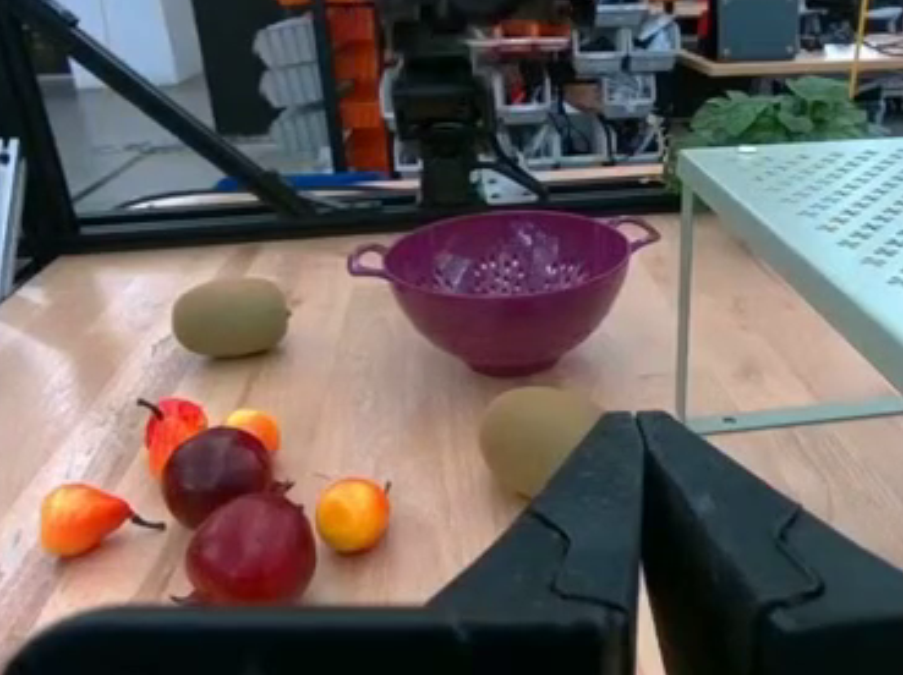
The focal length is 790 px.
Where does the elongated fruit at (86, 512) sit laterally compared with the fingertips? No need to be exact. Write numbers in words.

Left by eight inches

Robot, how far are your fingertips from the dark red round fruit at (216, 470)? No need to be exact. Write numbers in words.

Eleven inches

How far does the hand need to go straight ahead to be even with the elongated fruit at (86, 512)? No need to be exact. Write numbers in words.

Eight inches

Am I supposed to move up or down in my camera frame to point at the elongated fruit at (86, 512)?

Down

